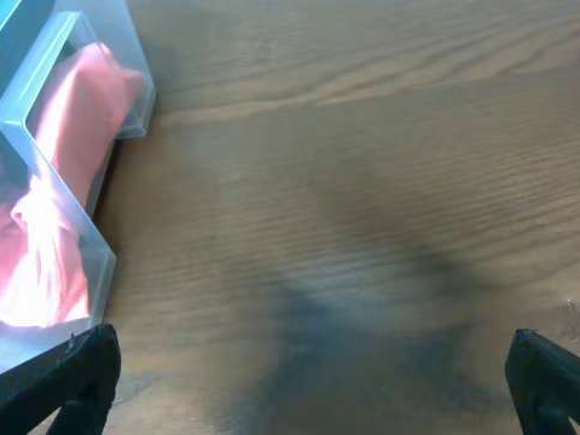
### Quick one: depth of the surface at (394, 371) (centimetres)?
~18.4 cm

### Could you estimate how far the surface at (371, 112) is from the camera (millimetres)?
~285 mm

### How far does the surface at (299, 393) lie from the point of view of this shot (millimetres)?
~185 mm

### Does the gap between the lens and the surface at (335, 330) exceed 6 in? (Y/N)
Y

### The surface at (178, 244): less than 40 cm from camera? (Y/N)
Y

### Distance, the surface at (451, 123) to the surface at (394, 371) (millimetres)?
~175 mm

